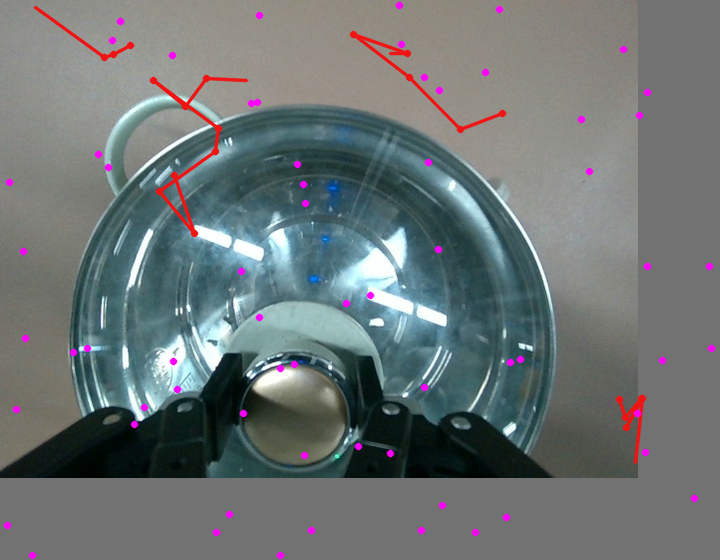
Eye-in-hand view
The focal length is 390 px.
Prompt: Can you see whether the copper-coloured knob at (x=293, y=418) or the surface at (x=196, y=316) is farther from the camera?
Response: the surface at (x=196, y=316)

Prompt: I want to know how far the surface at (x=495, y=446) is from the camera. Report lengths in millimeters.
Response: ~98 millimeters

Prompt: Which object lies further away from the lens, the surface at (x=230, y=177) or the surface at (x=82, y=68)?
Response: the surface at (x=82, y=68)

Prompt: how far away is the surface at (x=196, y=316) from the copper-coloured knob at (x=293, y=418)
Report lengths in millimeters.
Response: ~152 millimeters

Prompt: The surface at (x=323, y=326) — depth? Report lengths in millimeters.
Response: ~159 millimeters

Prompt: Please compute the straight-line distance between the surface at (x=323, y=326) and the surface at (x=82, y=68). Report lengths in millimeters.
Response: ~313 millimeters

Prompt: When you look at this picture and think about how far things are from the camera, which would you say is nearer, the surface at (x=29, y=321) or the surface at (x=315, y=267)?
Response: the surface at (x=315, y=267)

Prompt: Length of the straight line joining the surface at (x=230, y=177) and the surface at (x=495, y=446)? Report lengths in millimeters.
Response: ~179 millimeters

